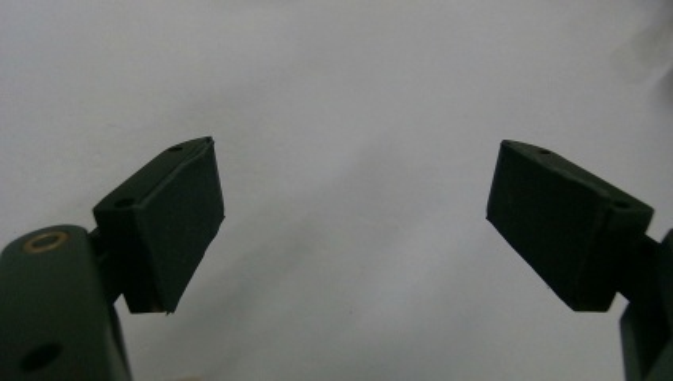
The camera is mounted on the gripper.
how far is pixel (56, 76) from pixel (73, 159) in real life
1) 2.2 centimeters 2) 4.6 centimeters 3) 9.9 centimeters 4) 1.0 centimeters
2
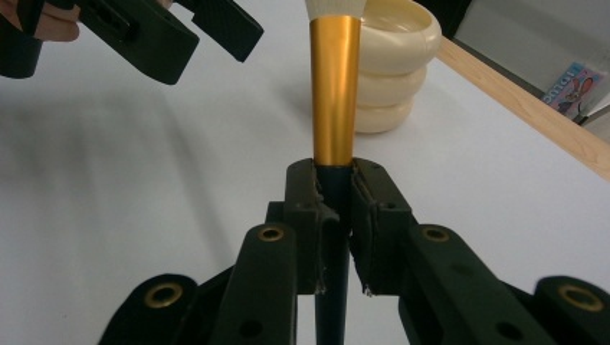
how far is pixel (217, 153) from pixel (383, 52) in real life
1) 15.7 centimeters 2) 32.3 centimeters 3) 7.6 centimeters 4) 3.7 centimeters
1
